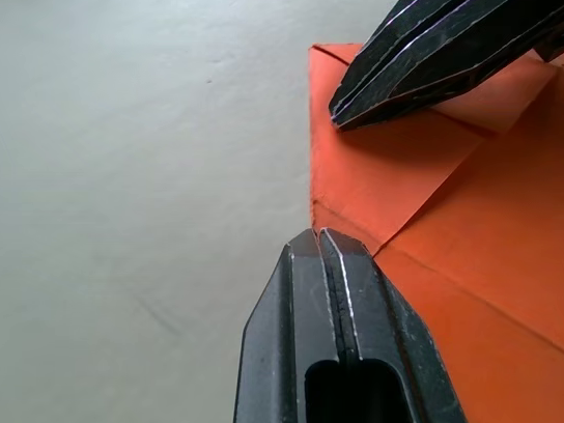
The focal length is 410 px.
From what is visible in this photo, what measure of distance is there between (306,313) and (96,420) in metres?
0.06

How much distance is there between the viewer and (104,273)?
10.6 cm

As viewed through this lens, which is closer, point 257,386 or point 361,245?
point 257,386

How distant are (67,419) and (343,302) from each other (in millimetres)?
67

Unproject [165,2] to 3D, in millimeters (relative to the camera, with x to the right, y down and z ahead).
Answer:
(-50, -89, 175)

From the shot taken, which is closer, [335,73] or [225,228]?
[225,228]

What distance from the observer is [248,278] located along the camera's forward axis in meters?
0.10

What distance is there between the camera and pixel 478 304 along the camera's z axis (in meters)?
0.09

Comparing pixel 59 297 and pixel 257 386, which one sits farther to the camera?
pixel 59 297

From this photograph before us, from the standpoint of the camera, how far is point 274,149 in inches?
4.98

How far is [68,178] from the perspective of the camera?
12.5 centimetres

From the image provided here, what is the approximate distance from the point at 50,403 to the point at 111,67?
115 millimetres

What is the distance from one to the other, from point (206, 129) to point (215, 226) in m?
0.04

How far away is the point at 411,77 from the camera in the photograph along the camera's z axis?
0.362 ft

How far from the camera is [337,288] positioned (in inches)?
2.75

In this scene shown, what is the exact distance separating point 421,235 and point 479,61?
0.157 ft

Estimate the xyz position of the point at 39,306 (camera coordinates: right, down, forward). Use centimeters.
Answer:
(-6.0, 2.4, 10.2)

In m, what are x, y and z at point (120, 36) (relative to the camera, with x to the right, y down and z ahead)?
(-0.064, -0.069, 0.163)

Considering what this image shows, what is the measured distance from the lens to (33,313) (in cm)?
10.1

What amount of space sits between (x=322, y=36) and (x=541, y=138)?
0.279 ft

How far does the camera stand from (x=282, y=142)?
12.8cm

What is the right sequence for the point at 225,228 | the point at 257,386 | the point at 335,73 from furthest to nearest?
the point at 335,73 > the point at 225,228 > the point at 257,386

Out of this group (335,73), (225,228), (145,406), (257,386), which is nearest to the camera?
(257,386)
